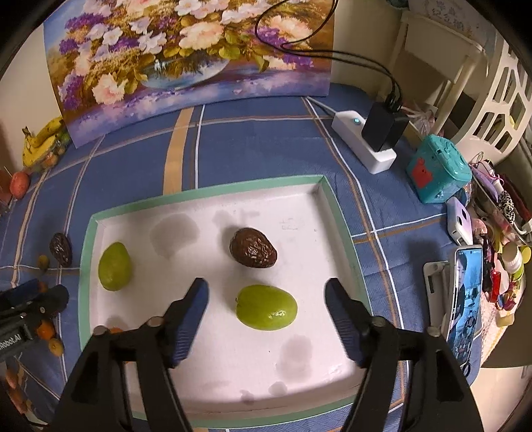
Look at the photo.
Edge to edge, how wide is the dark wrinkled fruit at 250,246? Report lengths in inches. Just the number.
1.8

